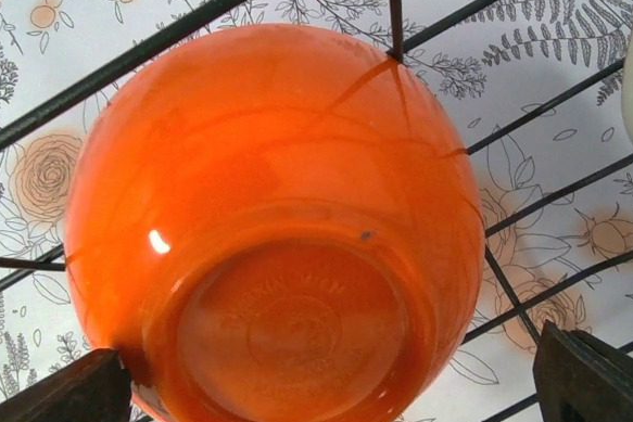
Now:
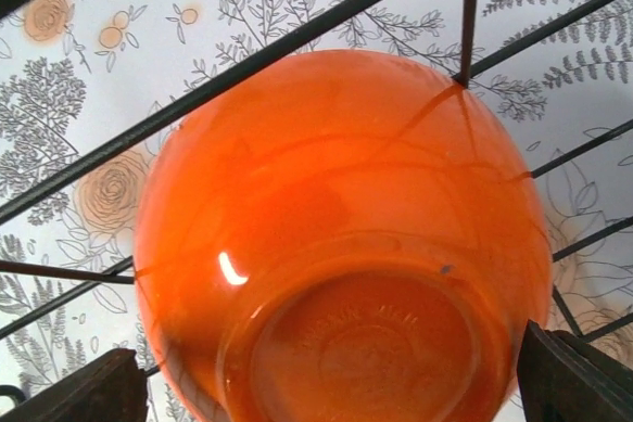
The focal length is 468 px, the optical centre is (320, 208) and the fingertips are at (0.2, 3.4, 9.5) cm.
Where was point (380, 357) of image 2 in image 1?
[309, 328]
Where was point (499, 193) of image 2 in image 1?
[432, 167]
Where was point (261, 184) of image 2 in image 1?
[192, 155]
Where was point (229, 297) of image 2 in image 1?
[152, 269]
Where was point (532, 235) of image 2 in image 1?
[464, 208]
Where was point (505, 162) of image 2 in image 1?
[438, 136]
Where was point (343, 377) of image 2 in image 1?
[272, 349]
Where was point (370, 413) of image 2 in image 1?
[301, 385]
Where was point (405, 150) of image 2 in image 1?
[338, 123]
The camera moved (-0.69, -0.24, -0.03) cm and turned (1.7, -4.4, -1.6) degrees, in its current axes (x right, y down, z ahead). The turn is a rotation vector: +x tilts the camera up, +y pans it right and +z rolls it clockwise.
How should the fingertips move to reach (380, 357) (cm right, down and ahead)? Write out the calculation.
In image 1: (309, 328)
Lens distortion: small
Corrected for the turn = (309, 328) rotated by (-1.7, 4.4, 1.6) degrees = (341, 343)
Parallax in x = 341 − 380 = -39 px
Pixels from centre = 341 − 320 = 21 px
Depth = (focal length × move right − pixels from centre × move ahead) ÷ parallax = (468 × (-0.69) − 21 × (-0.03)) ÷ (-39) = (-322.92 − (-0.63)) ÷ (-39) = -322.29 ÷ (-39) = 8.3 cm
Right of the camera = (x − centre x) × depth ÷ focal length = (380 − 320) × 8.3 ÷ 468 = 1.1 cm
Down from the camera = (y − centre y) × depth ÷ focal length = (357 − 208) × 8.3 ÷ 468 = 2.6 cm
Offset = (right, down, depth) − fingertips = (1.1, 2.6, 8.3) − (0.2, 3.4, 9.5) = (0.9, -0.8, -1.2) cm
Would the fingertips close on that exact spot? maybe
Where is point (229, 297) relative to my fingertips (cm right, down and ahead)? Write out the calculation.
In image 1: (152, 269)
Lens distortion: small
Corrected for the turn = (152, 269) rotated by (-1.7, 4.4, 1.6) degrees = (189, 277)
Parallax in x = 189 − 229 = -40 px
Pixels from centre = 189 − 320 = -131 px
Depth = (focal length × move right − pixels from centre × move ahead) ÷ parallax = (468 × (-0.69) − (-131) × (-0.03)) ÷ (-40) = (-322.92 − 3.93) ÷ (-40) = -326.85 ÷ (-40) = 8.2 cm
Right of the camera = (x − centre x) × depth ÷ focal length = (229 − 320) × 8.2 ÷ 468 = -1.6 cm
Down from the camera = (y − centre y) × depth ÷ focal length = (297 − 208) × 8.2 ÷ 468 = 1.6 cm
Offset = (right, down, depth) − fingertips = (-1.6, 1.6, 8.2) − (0.2, 3.4, 9.5) = (-1.8, -1.8, -1.3) cm
Would the fingertips close on that exact spot? no
